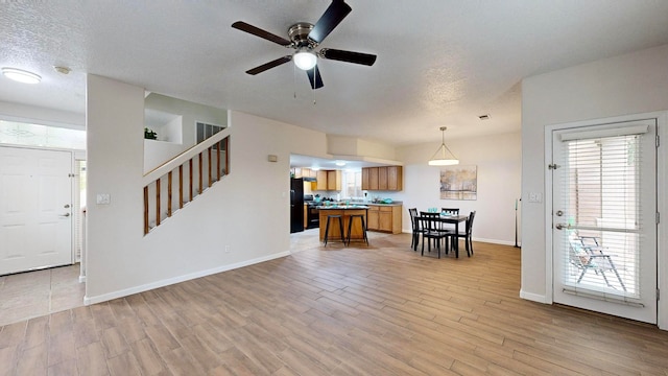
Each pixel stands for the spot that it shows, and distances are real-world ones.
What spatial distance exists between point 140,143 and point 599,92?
5568mm

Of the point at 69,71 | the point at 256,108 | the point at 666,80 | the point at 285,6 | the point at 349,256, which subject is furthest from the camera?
the point at 349,256

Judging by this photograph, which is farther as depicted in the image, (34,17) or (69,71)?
(69,71)

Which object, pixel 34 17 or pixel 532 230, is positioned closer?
pixel 34 17

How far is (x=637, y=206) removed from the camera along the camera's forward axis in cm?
264

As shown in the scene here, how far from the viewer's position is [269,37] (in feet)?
6.23

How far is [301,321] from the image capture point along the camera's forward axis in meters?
2.67

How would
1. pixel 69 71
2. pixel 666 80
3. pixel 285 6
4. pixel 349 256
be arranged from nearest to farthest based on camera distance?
1. pixel 285 6
2. pixel 666 80
3. pixel 69 71
4. pixel 349 256

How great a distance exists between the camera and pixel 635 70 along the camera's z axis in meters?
2.63

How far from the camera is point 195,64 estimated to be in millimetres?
2848

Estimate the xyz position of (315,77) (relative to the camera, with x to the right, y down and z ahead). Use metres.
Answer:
(-0.18, -1.07, 2.51)

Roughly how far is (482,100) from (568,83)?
110 cm

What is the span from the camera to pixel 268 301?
10.3 feet

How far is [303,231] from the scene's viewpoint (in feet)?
27.2

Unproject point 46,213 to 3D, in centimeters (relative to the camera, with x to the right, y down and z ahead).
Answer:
(-498, 44, 446)

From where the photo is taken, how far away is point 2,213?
13.4ft

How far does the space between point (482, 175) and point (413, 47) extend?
5330 millimetres

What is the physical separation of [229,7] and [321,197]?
8.60 metres

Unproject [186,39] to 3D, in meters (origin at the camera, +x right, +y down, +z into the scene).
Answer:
(-1.35, -1.36, 2.37)

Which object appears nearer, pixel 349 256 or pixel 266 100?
pixel 266 100

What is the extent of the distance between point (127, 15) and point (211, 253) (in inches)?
129

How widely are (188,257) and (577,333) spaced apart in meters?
4.78

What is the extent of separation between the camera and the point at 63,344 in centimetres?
231
